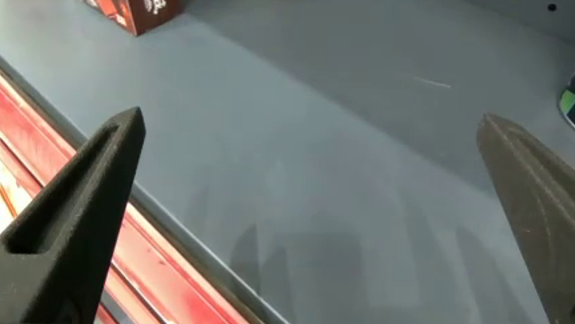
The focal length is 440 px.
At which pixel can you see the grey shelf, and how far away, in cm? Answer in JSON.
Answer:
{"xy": [365, 203], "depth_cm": 24.2}

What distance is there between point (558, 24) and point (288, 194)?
261 mm

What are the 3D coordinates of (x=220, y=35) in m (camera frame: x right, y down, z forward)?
(-0.053, -0.099, 0.336)

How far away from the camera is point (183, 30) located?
33.9cm

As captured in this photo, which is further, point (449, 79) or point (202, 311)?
point (449, 79)

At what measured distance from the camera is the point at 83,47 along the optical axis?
1.067ft

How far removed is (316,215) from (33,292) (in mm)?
177

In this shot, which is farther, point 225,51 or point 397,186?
point 225,51

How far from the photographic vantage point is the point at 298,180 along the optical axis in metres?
0.25

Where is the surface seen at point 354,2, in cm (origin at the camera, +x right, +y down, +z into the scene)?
(5.7, -13.6, 36.5)

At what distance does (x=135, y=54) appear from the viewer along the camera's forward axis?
321mm

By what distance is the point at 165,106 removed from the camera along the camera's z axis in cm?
28.7

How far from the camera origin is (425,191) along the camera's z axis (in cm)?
24.7

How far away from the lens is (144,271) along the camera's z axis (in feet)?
0.79

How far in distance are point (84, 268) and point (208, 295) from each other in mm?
131

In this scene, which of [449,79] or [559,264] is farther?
[449,79]

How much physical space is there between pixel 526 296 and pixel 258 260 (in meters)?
0.13

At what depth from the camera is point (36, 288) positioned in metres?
0.07
